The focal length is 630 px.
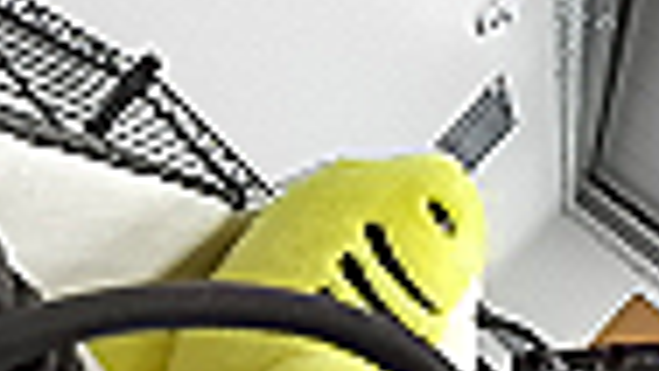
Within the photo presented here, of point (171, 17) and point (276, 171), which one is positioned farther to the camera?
point (276, 171)

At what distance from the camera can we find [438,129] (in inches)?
69.09

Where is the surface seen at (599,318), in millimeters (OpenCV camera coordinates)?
(1895, 936, 4313)

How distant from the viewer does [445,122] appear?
174.7 centimetres

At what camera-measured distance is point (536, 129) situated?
8.230 ft

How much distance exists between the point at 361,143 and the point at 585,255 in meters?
3.478

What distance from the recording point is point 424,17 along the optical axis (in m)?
1.288

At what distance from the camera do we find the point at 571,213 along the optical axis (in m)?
4.466

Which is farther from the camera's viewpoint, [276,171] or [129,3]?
[276,171]

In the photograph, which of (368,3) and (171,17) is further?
(368,3)

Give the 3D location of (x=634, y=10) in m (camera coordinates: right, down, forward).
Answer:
(1.132, -0.651, 2.297)

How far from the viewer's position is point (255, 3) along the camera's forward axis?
3.049ft

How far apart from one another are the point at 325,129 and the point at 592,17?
1091mm

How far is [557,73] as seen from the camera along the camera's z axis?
2.200m

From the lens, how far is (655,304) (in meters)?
4.266

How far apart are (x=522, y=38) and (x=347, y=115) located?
0.695 meters

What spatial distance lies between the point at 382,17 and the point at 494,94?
2.584 feet

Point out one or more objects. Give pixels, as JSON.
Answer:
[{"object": "plush", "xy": [297, 241]}]
